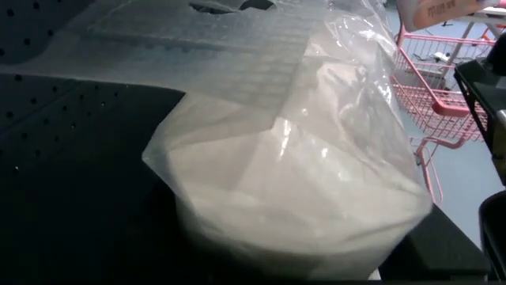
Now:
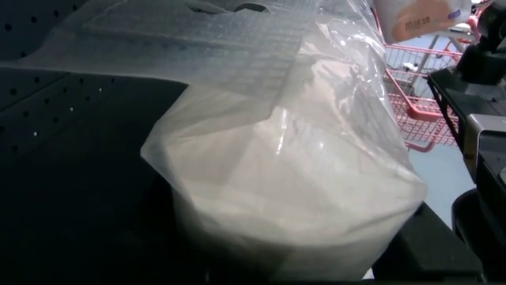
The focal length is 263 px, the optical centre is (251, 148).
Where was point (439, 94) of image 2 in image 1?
[466, 89]
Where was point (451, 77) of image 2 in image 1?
[481, 70]
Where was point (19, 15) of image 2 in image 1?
[37, 29]
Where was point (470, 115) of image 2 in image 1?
[500, 112]
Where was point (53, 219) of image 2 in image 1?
[69, 222]
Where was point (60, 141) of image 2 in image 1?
[77, 146]
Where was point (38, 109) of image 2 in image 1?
[56, 117]
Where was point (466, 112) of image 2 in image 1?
[495, 107]
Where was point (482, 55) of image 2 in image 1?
out of view
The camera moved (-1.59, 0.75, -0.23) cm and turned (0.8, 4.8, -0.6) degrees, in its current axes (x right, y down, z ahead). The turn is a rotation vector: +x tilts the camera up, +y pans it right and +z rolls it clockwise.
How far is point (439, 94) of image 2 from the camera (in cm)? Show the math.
In image 1: (466, 89)
Lens distortion: small
Corrected for the turn = (466, 89) rotated by (-0.8, -4.8, 0.6) degrees = (432, 98)
Parallax in x = 432 - 439 = -7 px, too small to triangulate
Estimated depth ≈ 49.6 cm
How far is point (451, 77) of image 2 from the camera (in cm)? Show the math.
In image 1: (481, 70)
Lens distortion: small
Corrected for the turn = (481, 70) rotated by (-0.8, -4.8, 0.6) degrees = (445, 81)
Parallax in x = 445 - 451 = -6 px, too small to triangulate
Estimated depth ≈ 50.3 cm
